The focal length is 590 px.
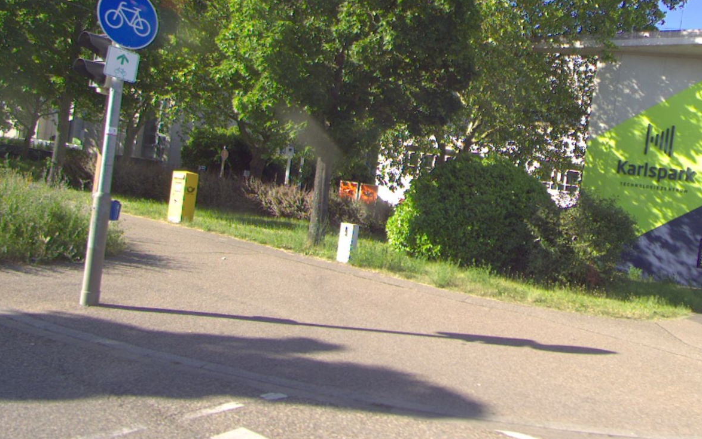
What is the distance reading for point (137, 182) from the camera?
30.0 meters

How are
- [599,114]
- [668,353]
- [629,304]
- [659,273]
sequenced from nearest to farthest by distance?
[668,353] < [629,304] < [659,273] < [599,114]

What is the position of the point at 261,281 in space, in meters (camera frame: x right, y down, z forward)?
(-1.29, 0.88, 9.07)

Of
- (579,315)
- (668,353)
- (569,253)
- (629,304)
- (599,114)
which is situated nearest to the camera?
(668,353)

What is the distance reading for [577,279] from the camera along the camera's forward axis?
41.8 feet

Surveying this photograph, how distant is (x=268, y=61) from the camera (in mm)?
11288

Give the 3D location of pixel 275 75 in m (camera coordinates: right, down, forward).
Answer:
(-1.37, -2.60, 11.37)

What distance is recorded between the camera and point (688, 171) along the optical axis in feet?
62.4

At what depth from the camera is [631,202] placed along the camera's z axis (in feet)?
65.3

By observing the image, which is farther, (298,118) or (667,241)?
(667,241)

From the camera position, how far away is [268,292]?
8.30m

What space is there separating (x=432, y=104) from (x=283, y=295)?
622 centimetres

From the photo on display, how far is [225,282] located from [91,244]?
7.15 ft

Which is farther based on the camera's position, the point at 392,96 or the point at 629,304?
the point at 392,96

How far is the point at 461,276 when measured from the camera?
1200 cm

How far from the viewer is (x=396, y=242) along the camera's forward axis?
15090 millimetres

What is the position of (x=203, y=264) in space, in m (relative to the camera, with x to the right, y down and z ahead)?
(-2.32, 0.69, 9.94)

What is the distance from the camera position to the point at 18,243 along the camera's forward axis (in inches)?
333

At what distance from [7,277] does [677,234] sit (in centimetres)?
1922

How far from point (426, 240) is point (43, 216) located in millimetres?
8041

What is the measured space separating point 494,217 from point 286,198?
13986 millimetres

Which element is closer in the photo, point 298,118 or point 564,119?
point 298,118

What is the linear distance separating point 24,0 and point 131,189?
12.1m
